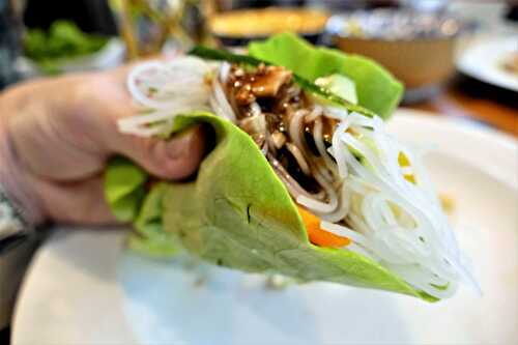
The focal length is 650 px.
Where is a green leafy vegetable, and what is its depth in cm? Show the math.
Position in the image: (235, 212)
Edge pixels: (111, 166), (434, 299)
Apparent size = √((434 − 111)² + (299 − 166)²) = 349 px
Physical size ≈ 12.4 cm
Distance from the camera = focal length × physical size ÷ apparent size = 650 × 12.4 ÷ 349 = 23.1 cm
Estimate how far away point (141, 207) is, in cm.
29.3
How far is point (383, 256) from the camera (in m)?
0.229
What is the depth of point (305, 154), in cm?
22.9
